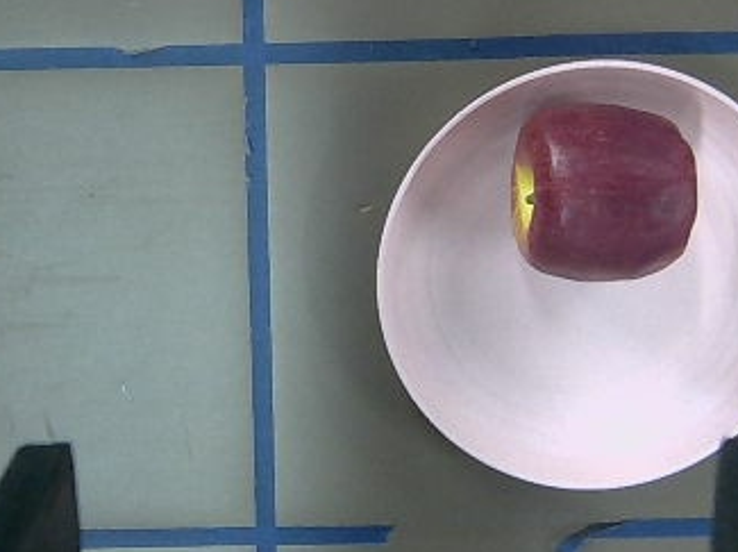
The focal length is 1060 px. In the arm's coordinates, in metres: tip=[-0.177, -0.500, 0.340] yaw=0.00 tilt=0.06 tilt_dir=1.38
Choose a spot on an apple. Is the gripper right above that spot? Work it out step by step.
Apple: pixel (602, 171)
Going straight down, the gripper lands at: (349, 192)
Gap right in the image ≈ 0.098 m
Gap up in the image ≈ 0.016 m
Image right, in the arm's axes = (cos(yaw), sin(yaw)) = (cos(0.00), sin(0.00)) = (1.000, 0.000)
Image up, in the arm's axes = (-sin(yaw), cos(yaw)) = (0.000, 1.000)
Move = gap right * image right + gap up * image up = 0.098 * (1.000, 0.000) + 0.016 * (0.000, 1.000) = (0.098, 0.016) m
Target = tip + move = (-0.177, -0.500) + (0.098, 0.016) = (-0.079, -0.484) m
Length of the move = sqrt(0.098^2 + 0.016^2) = 0.099 m
Lined up (within 0.02 m)? 0.099 >= 0.02, so no
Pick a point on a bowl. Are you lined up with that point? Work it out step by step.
Bowl: pixel (582, 387)
Going straight down, the gripper lands at: (349, 192)
Gap right in the image ≈ 0.110 m
Gap up in the image ≈ -0.094 m
Image right, in the arm's axes = (cos(yaw), sin(yaw)) = (cos(0.00), sin(0.00)) = (1.000, 0.000)
Image up, in the arm's axes = (-sin(yaw), cos(yaw)) = (0.000, 1.000)
Move = gap right * image right + gap up * image up = 0.110 * (1.000, 0.000) + (-0.094) * (0.000, 1.000) = (0.110, -0.094) m
Target = tip + move = (-0.177, -0.500) + (0.110, -0.094) = (-0.067, -0.594) m
Length of the move = sqrt(0.110^2 + (-0.094)^2) = 0.145 m
Lined up (within 0.02 m)? 0.145 >= 0.02, so no
